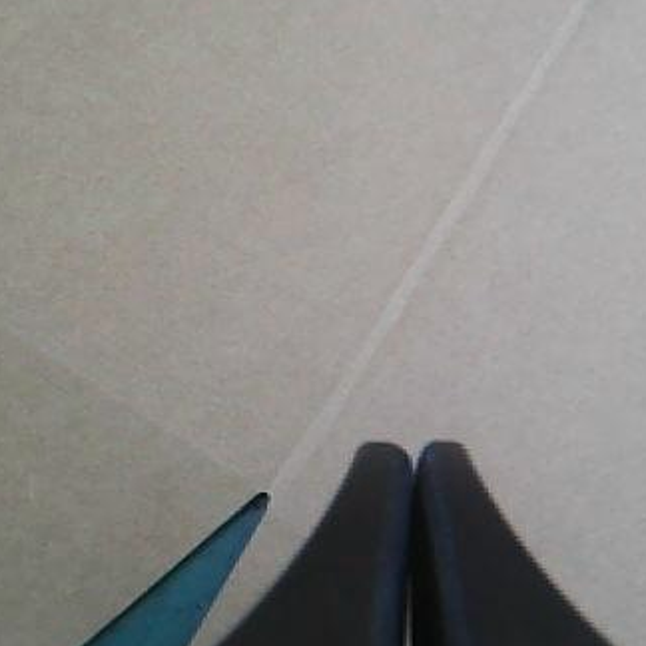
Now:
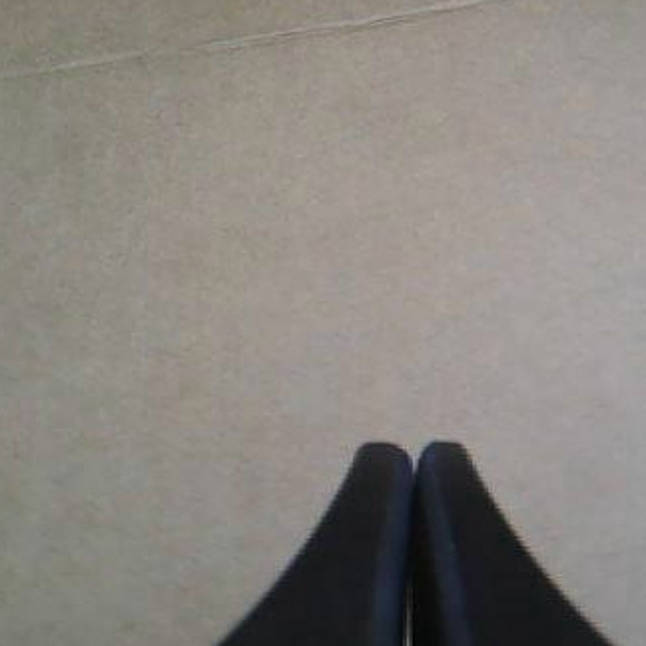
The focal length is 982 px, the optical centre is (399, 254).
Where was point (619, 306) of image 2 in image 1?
[459, 329]
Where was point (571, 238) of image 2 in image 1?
[413, 250]
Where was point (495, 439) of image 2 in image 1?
[320, 476]
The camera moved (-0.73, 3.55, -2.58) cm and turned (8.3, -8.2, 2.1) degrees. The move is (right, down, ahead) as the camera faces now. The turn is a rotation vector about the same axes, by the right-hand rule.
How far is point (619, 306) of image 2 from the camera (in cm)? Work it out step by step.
Match in image 1: (459, 329)
Lens distortion: small
With the camera's turn undone = (459, 329) rotated by (-8.3, 8.2, -2.1) degrees = (611, 473)
Disparity in y = 473 - 306 = 167 px
Pixels from centre = 473 - 254 = 219 px
Depth = (focal length * move down - pixels from centre * move ahead) / disparity = (982 * 3.55 - 219 * (-2.58)) / 167 = (3486.1 - (-565.02)) / 167 = 4051.12 / 167 = 24.3 cm
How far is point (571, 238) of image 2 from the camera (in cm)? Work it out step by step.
Match in image 1: (413, 250)
Lens distortion: small
With the camera's turn undone = (413, 250) rotated by (-8.3, 8.2, -2.1) degrees = (558, 391)
Disparity in y = 391 - 238 = 153 px
Pixels from centre = 391 - 254 = 137 px
Depth = (focal length * move down - pixels from centre * move ahead) / disparity = (982 * 3.55 - 137 * (-2.58)) / 153 = (3486.1 - (-353.46)) / 153 = 3839.56 / 153 = 25.1 cm
